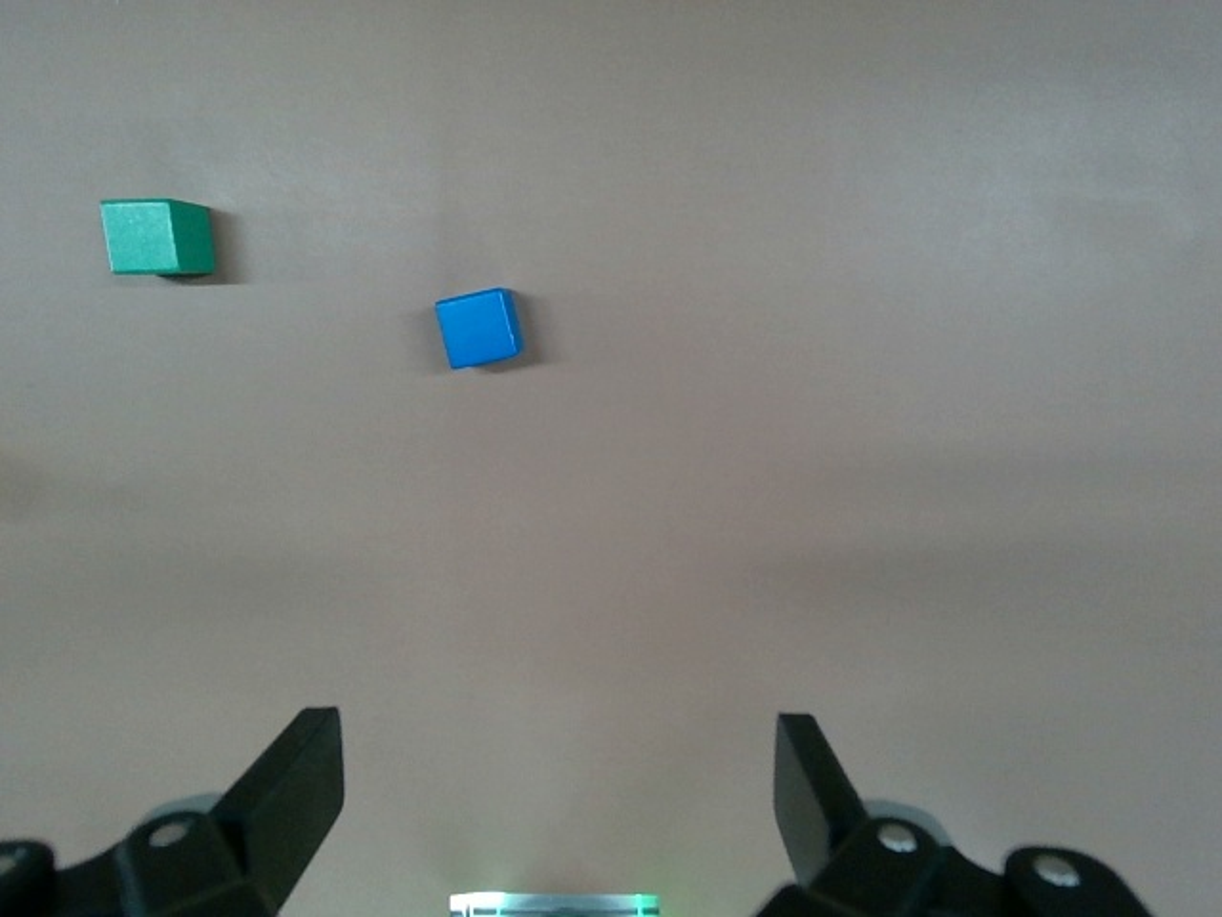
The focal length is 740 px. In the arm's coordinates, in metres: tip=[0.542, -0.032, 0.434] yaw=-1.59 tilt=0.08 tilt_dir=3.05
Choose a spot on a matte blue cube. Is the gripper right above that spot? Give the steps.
Matte blue cube: pixel (482, 333)
Where the gripper would land: (599, 431)
Error right in the image ≈ -0.082 m
Error up in the image ≈ 0.078 m
Image right, in the arm's axes = (cos(yaw), sin(yaw)) = (cos(-1.59), sin(-1.59)) = (-0.019, -1.000)
Image up, in the arm's axes = (-sin(yaw), cos(yaw)) = (1.000, -0.019)
Move = error right * image right + error up * image up = -0.082 * (-0.019, -1.000) + 0.078 * (1.000, -0.019) = (0.080, 0.081) m
Goal = tip + move = (0.542, -0.032) + (0.080, 0.081) = (0.622, 0.049) m
Distance to move = sqrt(0.080^2 + 0.081^2) = 0.114 m
Lined up (within 0.02 m)? 0.114 >= 0.02, so no
